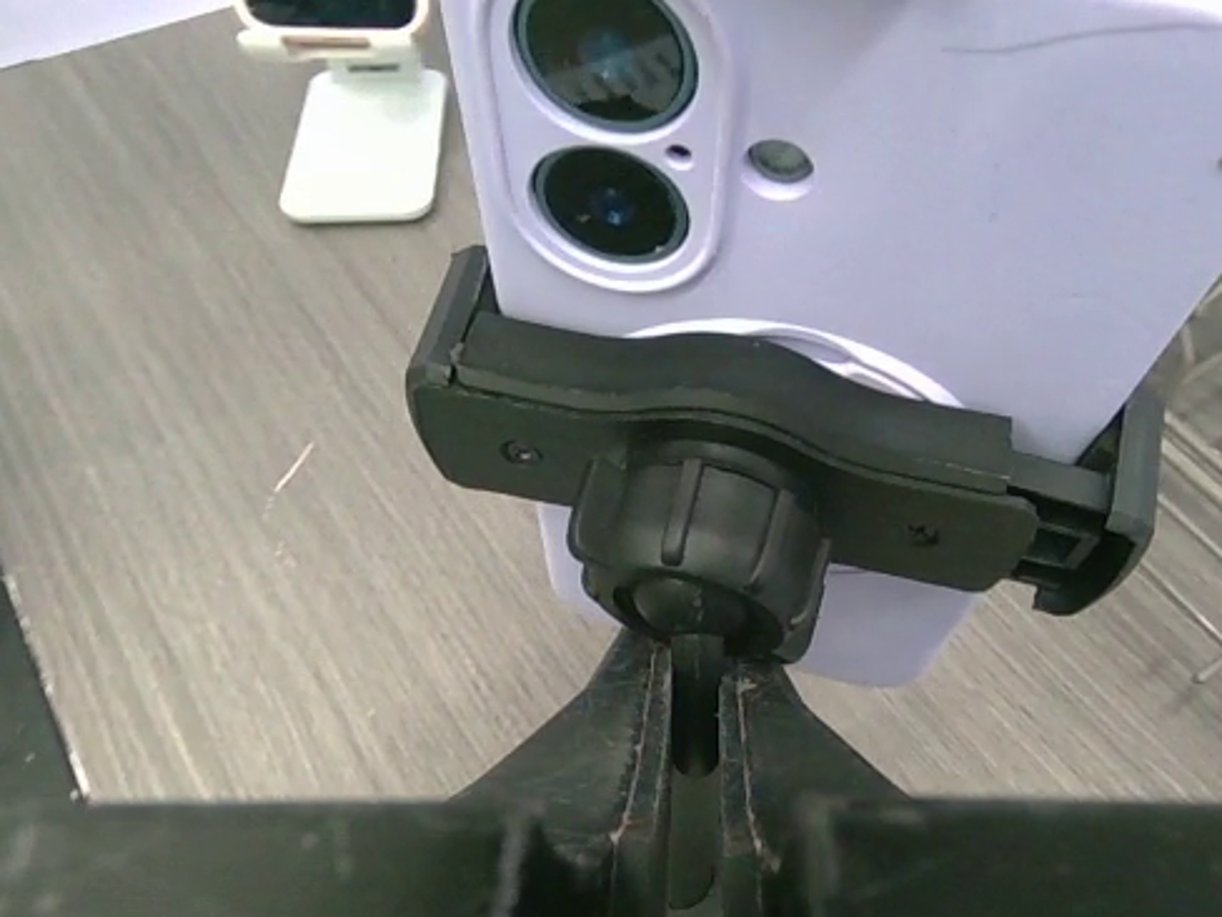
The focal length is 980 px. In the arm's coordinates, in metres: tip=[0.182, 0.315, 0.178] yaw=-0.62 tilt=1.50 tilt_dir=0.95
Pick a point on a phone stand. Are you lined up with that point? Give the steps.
Phone stand: pixel (364, 159)
Spot straight below the gripper: (696, 651)
Gap right in the image ~ -0.155 m
Gap up in the image ~ 0.328 m
Image right, in the arm's axes = (cos(yaw), sin(yaw)) = (cos(-0.62), sin(-0.62)) = (0.814, -0.581)
Image up, in the arm's axes = (-sin(yaw), cos(yaw)) = (0.581, 0.814)
Move = gap right * image right + gap up * image up = -0.155 * (0.814, -0.581) + 0.328 * (0.581, 0.814) = (0.064, 0.357) m
Goal = tip + move = (0.182, 0.315) + (0.064, 0.357) = (0.246, 0.672) m
Distance to move = sqrt(0.064**2 + 0.357**2) = 0.363 m
Lined up (within 0.02 m)? 0.363 >= 0.02, so no
